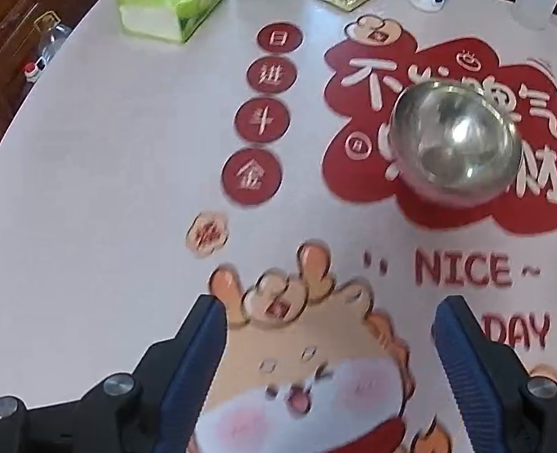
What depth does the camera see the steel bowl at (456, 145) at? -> 35.2 cm
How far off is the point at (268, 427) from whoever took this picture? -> 28.4 cm
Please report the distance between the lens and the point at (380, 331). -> 31.5 cm
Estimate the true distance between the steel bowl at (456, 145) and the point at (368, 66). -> 15.9 cm
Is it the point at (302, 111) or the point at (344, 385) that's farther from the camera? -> The point at (302, 111)
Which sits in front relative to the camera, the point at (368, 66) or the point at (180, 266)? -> The point at (180, 266)
